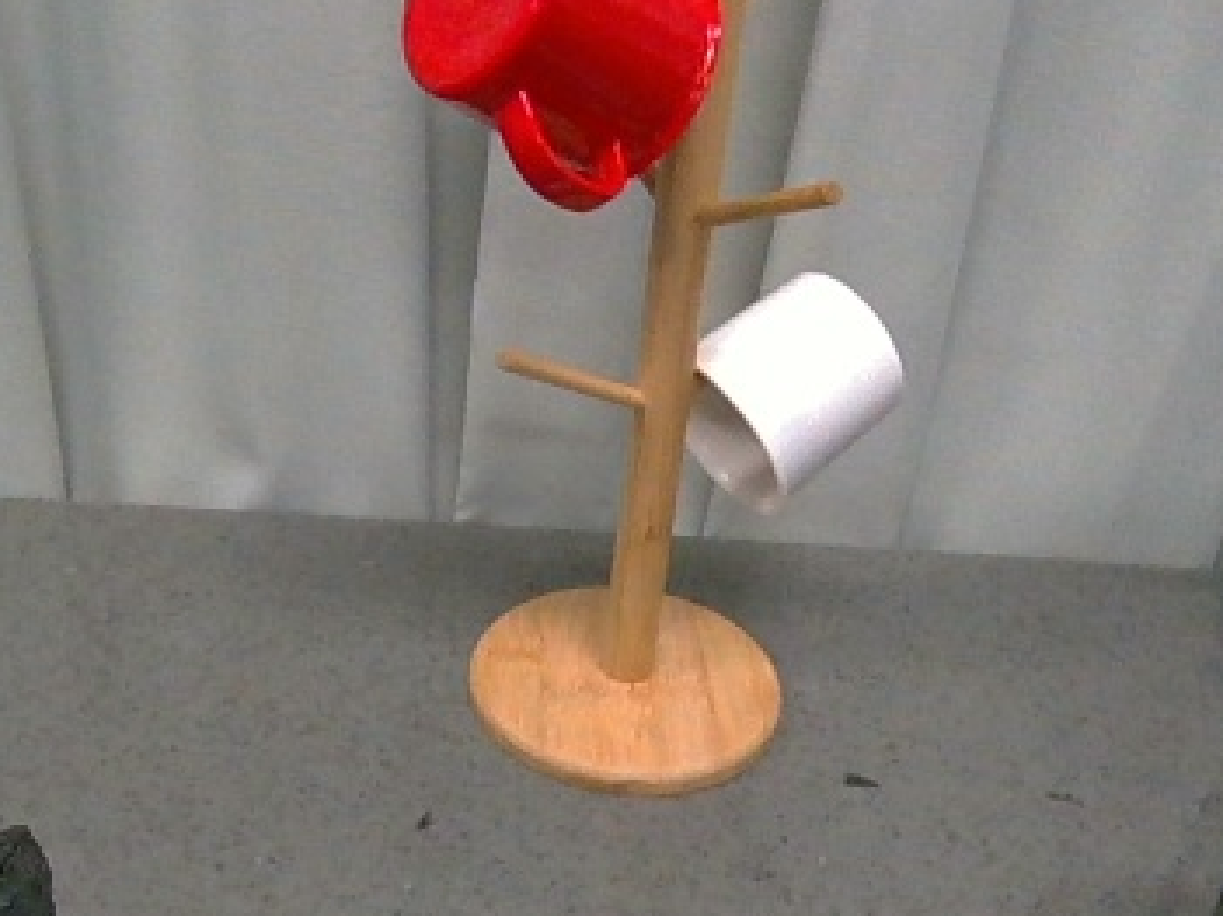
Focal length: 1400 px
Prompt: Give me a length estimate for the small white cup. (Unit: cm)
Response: 9.1cm

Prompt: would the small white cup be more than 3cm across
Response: yes

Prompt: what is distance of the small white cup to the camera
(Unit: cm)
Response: 49.8cm

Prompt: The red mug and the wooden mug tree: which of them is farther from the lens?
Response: the wooden mug tree

